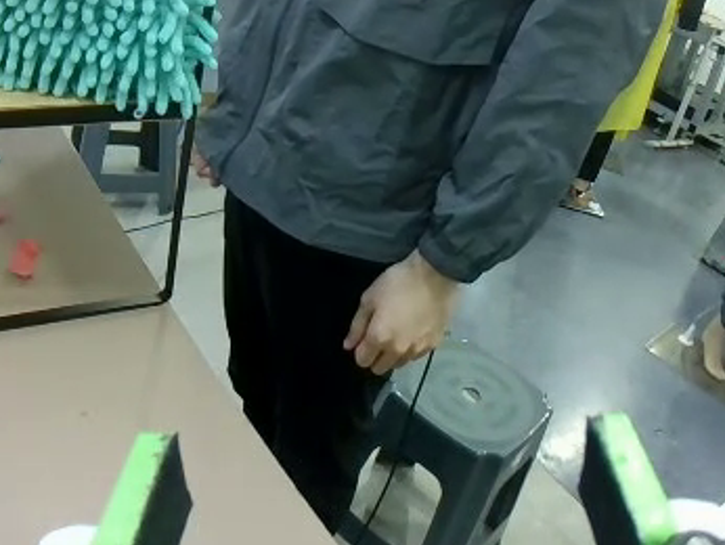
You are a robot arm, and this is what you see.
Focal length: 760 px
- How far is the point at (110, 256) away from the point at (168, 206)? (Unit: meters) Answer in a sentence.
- The actual distance between the point at (110, 256) and the point at (168, 206) is close to 1.815 metres.
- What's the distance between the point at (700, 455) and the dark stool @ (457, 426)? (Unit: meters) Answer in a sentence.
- The actual distance between the point at (700, 455) and the dark stool @ (457, 426) is close to 1.115 metres.
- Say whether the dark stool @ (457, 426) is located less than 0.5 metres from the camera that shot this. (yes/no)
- No.
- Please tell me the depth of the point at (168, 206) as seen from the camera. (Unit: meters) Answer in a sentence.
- The picture puts the point at (168, 206) at a depth of 2.344 metres.
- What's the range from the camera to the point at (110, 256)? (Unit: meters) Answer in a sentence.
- The range from the camera to the point at (110, 256) is 0.587 metres.
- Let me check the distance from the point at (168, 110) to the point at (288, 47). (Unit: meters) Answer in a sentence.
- The point at (288, 47) lies at a distance from the point at (168, 110) of about 0.245 metres.
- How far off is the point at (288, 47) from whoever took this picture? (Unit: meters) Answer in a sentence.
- Measured from the camera, the point at (288, 47) is 0.671 metres away.
